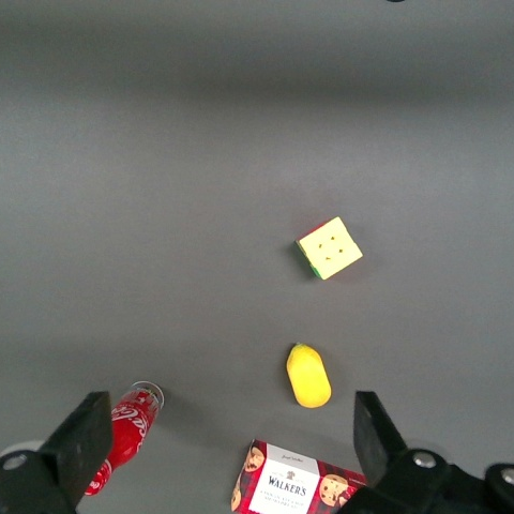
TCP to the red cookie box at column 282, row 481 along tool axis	34.4cm
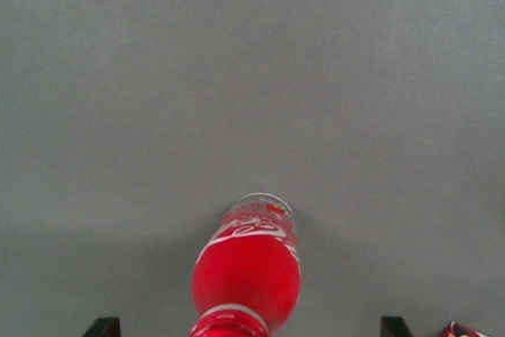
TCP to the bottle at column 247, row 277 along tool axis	2.9cm
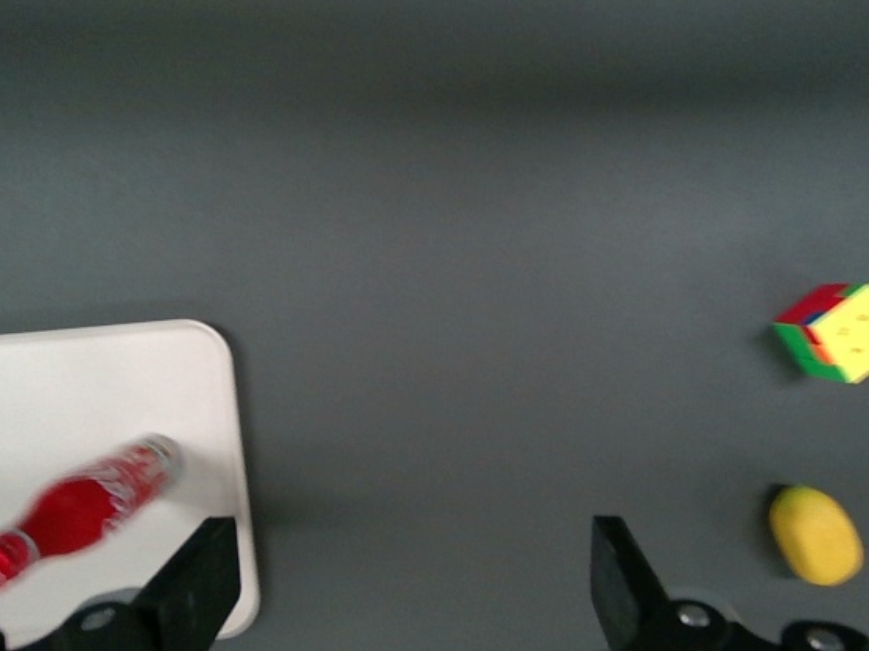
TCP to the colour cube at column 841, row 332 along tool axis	30.1cm
